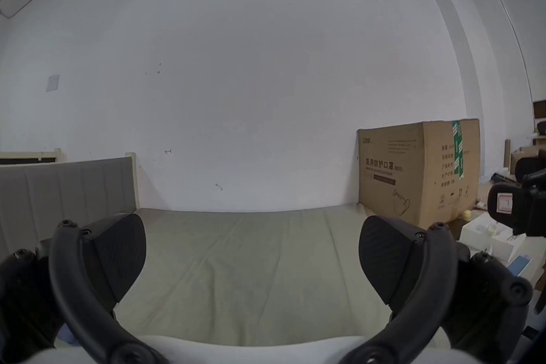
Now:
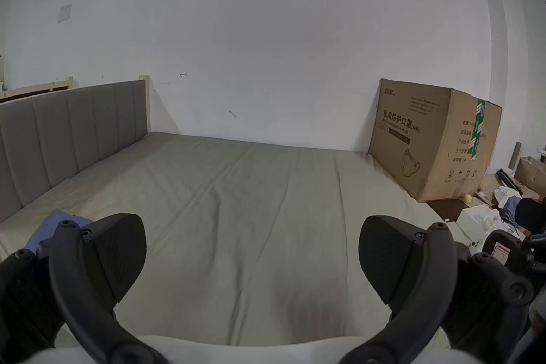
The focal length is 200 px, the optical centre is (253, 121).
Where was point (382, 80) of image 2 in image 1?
[358, 131]
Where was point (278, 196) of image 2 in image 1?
[272, 260]
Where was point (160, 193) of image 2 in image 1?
[154, 267]
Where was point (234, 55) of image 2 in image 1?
[215, 130]
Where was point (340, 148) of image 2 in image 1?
[329, 204]
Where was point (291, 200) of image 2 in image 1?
[285, 262]
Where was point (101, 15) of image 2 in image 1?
[87, 90]
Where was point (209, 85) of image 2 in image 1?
[193, 160]
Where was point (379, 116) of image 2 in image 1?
[362, 165]
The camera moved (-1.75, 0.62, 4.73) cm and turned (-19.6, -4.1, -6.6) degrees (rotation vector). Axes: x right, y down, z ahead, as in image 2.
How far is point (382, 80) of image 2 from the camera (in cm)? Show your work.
Same point in image 1: (358, 131)
Lens distortion: too large to triangulate
Estimated depth ~ 109.8 cm
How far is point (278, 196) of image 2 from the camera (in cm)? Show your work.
Same point in image 1: (272, 260)
Lens distortion: too large to triangulate
Estimated depth ~ 69.2 cm
